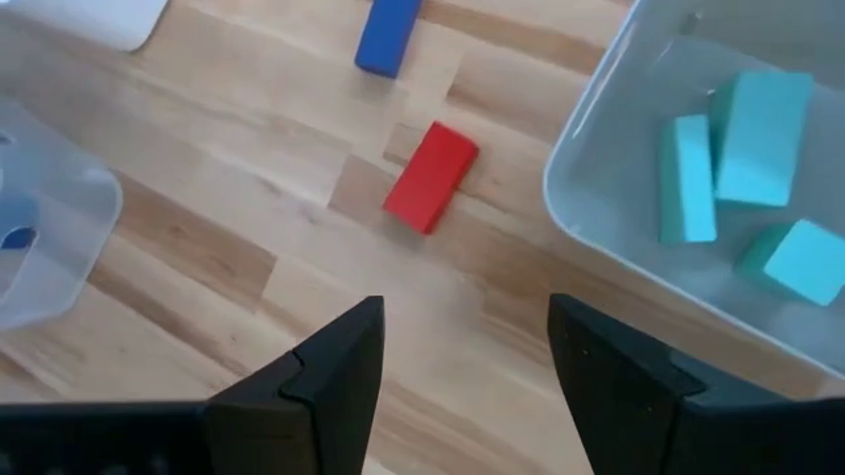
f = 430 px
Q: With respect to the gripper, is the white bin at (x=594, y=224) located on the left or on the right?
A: Right.
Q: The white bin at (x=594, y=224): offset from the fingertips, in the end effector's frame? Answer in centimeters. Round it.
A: 8 cm to the right, 2 cm down, 14 cm forward.
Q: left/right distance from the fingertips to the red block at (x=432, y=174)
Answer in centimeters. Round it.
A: 1 cm to the left.
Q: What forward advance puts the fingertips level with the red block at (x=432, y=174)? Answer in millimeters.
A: 151 mm.
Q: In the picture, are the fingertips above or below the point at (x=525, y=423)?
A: Above.
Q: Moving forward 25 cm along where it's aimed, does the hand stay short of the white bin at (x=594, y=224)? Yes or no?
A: No.
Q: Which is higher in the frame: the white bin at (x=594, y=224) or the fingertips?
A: The white bin at (x=594, y=224).
